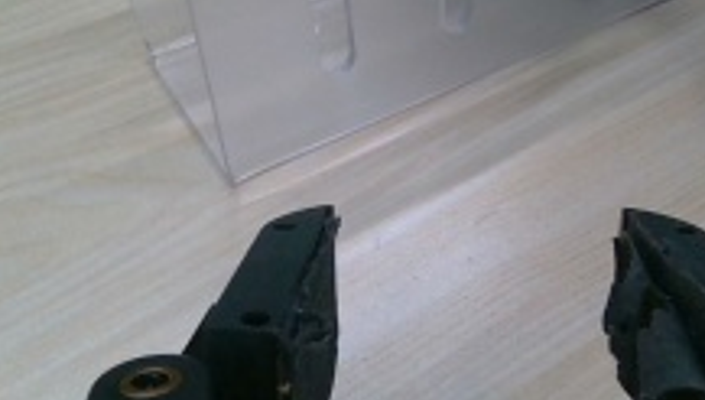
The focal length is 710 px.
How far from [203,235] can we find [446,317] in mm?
70

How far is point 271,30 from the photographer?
172 mm

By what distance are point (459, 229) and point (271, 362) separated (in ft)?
0.421

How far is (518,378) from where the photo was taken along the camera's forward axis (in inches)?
6.62

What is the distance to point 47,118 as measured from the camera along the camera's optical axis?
227mm

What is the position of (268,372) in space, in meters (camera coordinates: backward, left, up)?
(-0.075, 0.009, -0.018)

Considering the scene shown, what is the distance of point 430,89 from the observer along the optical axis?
0.729ft

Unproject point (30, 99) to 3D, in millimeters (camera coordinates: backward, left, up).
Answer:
(-232, 100, 31)

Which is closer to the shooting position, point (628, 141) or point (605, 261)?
point (605, 261)

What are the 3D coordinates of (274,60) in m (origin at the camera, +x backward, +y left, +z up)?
(-0.179, 0.019, 0.034)

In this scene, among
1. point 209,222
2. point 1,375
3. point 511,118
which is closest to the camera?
point 1,375

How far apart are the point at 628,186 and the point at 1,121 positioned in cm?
19.1

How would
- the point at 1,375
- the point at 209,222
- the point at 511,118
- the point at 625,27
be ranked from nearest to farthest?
the point at 1,375
the point at 209,222
the point at 511,118
the point at 625,27

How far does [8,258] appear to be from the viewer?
7.66 inches

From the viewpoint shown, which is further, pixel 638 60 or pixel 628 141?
pixel 638 60

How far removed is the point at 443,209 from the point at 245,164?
0.057m

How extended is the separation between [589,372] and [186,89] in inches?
5.88

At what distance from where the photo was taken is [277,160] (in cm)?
20.9

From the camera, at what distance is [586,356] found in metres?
0.171

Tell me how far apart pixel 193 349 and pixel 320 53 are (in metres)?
0.121

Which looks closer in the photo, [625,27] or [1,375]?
[1,375]

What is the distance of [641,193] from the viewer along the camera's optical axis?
0.203 meters

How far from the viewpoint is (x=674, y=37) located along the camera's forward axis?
0.812ft
